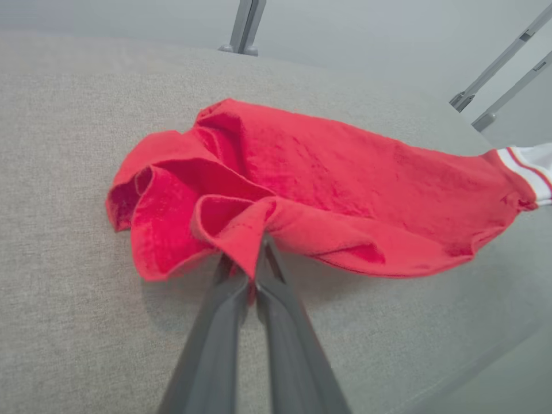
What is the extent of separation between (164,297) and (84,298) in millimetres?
49

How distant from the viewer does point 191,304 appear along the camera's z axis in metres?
0.191

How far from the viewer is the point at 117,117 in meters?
0.252

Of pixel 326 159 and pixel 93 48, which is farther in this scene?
pixel 93 48

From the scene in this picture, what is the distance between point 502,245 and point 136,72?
1.697 feet

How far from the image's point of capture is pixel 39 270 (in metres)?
0.163

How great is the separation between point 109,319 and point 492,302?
1.280 feet

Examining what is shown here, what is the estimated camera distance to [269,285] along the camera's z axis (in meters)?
0.077

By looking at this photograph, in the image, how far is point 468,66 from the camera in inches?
41.51

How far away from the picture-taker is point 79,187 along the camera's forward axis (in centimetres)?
20.1

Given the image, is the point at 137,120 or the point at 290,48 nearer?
the point at 137,120

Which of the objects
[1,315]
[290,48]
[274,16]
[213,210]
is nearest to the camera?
[213,210]

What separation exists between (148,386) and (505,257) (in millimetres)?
450

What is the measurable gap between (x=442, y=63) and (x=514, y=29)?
0.830 feet

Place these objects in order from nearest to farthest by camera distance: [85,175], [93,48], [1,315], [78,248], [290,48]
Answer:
[1,315] → [78,248] → [85,175] → [93,48] → [290,48]

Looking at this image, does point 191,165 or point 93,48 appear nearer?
point 191,165

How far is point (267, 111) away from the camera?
0.240 metres

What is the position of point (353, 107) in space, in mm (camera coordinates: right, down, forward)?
(116, -148, 434)

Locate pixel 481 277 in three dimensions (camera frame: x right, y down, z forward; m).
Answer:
(0.245, 0.084, 0.339)

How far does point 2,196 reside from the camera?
0.177m

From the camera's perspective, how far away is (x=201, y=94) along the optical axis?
0.316m

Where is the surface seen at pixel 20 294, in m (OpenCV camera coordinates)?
(-0.154, 0.053, 0.153)

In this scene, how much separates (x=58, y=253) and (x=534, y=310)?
50.7cm
